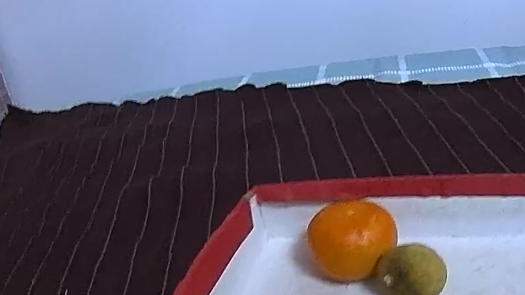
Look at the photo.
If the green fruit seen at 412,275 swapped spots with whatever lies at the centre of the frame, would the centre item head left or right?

right

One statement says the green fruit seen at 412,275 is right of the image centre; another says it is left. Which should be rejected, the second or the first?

the second

